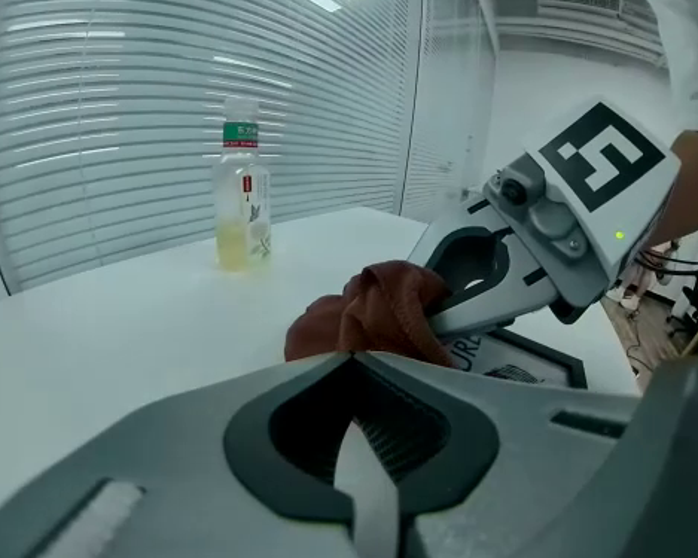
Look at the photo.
Depth check: is the point at <243, 171> in front of the point at <401, 60> from the camera's point of view? True or false?
true
What's nearer the camera in this picture, the point at <353, 229> or the point at <157, 314>?
point at <157, 314>
Depth check: which is nearer the camera, the point at <207, 106> or the point at <274, 72>?
point at <207, 106>
Where along the depth axis is the point at <176, 340>, counting from the camera? Give it in cm. Leave out the unit.
16.9
